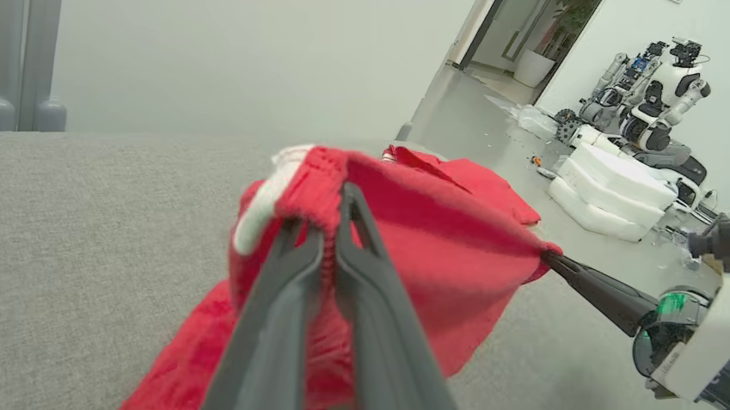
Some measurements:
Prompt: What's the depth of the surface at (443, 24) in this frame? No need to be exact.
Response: 110 centimetres.

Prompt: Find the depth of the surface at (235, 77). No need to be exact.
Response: 77 centimetres.

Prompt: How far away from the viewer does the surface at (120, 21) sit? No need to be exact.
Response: 57 centimetres.

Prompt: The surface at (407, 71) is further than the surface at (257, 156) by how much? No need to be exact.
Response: 68 centimetres.

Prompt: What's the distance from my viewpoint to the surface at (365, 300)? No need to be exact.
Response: 7 centimetres.

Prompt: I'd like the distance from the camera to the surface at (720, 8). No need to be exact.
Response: 326 centimetres.

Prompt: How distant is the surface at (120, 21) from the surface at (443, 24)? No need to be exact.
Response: 81 centimetres.

